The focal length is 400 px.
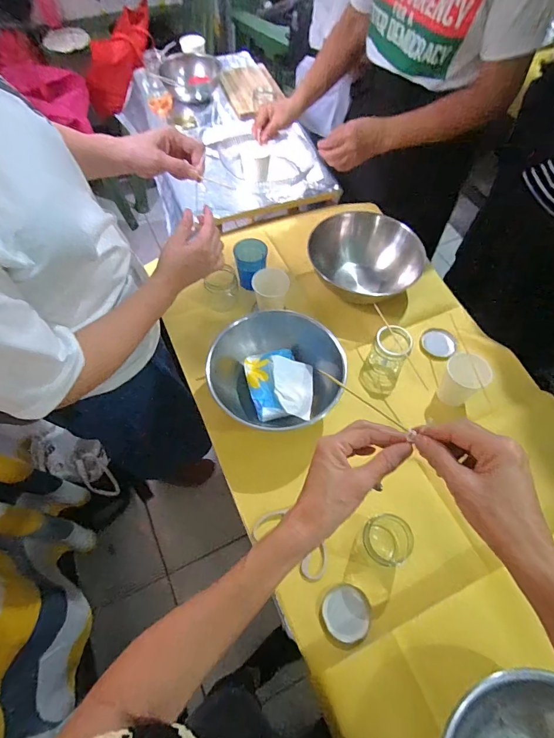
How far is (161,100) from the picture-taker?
1.156 m

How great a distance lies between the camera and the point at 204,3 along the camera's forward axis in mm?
1557

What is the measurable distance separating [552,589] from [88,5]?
90.89 inches

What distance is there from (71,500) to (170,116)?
1.112m

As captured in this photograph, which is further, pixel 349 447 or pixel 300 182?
pixel 300 182

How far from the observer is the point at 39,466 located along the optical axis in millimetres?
1186

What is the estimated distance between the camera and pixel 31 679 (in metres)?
0.748

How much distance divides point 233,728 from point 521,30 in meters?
1.106

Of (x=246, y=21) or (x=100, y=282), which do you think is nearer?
(x=100, y=282)

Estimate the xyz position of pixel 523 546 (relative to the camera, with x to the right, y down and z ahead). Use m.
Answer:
(0.168, 0.121, 0.269)

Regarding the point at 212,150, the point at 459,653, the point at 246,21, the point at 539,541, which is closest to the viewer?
the point at 539,541

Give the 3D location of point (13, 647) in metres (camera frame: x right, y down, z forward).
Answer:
(-0.432, 0.457, 0.648)

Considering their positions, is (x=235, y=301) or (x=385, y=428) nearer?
(x=385, y=428)

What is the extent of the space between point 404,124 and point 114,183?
1.345 metres

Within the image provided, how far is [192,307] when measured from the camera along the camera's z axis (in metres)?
0.812

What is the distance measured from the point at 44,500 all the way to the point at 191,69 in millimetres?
1243

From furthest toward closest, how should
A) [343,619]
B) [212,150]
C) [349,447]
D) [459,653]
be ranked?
[212,150] > [343,619] > [459,653] > [349,447]

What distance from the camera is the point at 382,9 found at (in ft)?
2.501

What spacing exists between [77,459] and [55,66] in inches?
59.24

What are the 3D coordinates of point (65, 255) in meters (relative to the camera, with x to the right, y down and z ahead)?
(-0.255, -0.137, 0.477)

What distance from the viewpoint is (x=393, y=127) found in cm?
83.0

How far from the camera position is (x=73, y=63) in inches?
60.66

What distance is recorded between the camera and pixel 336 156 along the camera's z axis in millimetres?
854
